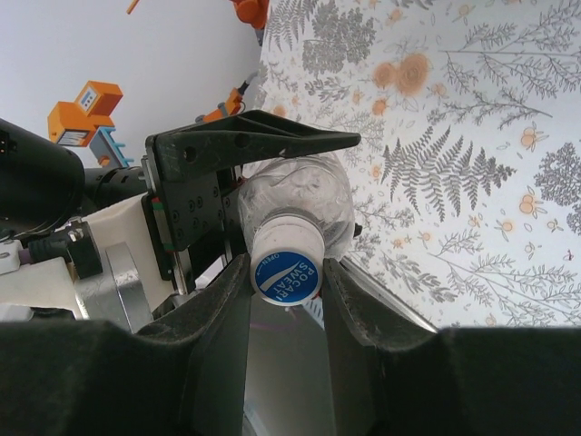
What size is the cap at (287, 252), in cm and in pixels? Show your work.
True size ≈ 3.7 cm
Endpoints: (283, 305), (291, 215)
Size in the image = sqrt((291 - 283)^2 + (305 - 215)^2) = 90 px
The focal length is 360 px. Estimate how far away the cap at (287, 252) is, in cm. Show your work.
Depth = focal length * true size / size in the image = 360 * 3.7 / 90 = 14.8 cm
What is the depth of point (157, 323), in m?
0.077
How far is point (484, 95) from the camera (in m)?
0.345
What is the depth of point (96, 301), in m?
0.133
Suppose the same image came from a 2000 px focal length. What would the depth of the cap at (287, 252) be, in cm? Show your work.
Depth = focal length * true size / size in the image = 2000 * 3.7 / 90 = 82.2 cm
